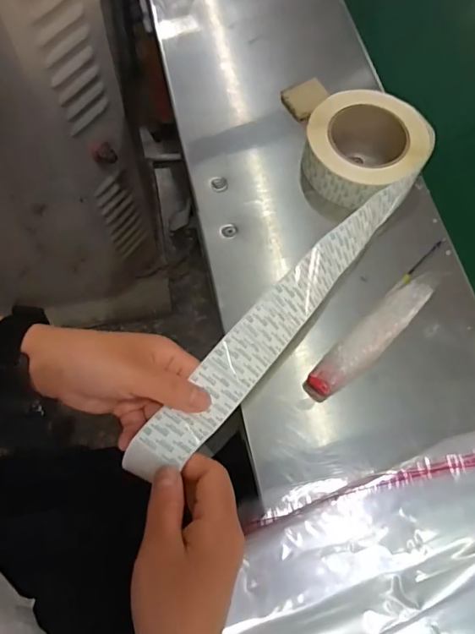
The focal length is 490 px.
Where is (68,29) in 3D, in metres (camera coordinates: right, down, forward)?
(-0.211, -0.361, 0.616)

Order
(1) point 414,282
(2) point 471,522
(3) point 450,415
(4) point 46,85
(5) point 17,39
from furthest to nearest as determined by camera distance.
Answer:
(4) point 46,85, (5) point 17,39, (1) point 414,282, (3) point 450,415, (2) point 471,522

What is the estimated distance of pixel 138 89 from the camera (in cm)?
139.4

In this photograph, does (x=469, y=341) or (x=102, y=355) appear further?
(x=469, y=341)

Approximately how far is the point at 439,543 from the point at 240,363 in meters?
0.201

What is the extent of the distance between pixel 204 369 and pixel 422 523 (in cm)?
20.4

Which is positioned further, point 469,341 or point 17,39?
point 17,39

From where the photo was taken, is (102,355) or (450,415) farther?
(450,415)

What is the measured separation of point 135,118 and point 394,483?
128.3 cm

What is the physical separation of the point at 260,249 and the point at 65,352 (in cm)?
22.3

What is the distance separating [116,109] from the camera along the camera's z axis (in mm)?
792

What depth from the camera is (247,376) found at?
1.161 feet

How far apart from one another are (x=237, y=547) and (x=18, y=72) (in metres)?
0.614

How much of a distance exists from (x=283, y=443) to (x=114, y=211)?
0.693m

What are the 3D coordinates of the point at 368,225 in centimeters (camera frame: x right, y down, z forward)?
(12.1, -8.5, 45.7)

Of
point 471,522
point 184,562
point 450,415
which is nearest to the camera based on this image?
point 184,562

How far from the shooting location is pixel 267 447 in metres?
0.405

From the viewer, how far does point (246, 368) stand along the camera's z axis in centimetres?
35.7

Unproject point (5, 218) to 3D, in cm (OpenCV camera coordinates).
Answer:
(-39.2, -16.6, 83.1)

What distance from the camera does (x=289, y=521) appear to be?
0.375 meters

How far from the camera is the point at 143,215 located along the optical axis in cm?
106.5

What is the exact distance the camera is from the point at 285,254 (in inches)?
18.81

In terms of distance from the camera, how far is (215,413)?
339mm
